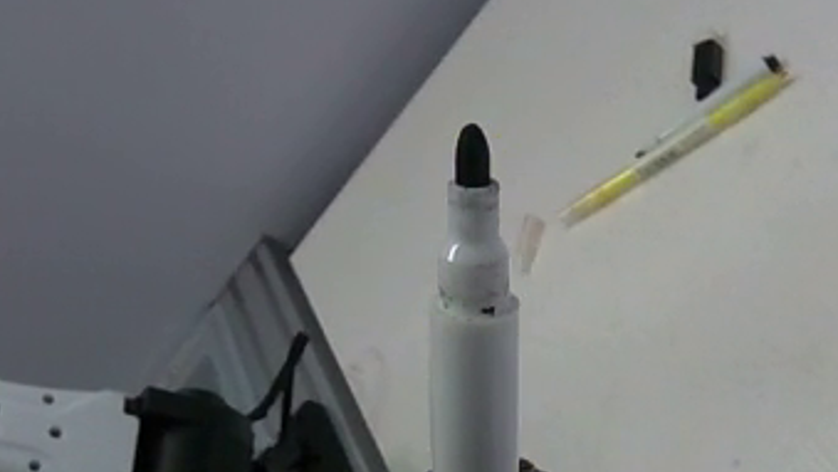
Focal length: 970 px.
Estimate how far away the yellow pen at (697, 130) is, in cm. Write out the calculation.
True size ≈ 14.0 cm
Edge pixels: (571, 224), (784, 67)
Apparent size = √((784 − 571)² + (224 − 67)²) = 265 px
Depth = focal length × true size ÷ apparent size = 970 × 14.0 ÷ 265 = 51.2 cm
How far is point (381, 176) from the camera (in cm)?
70.7
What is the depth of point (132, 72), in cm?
66.7
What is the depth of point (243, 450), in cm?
51.6
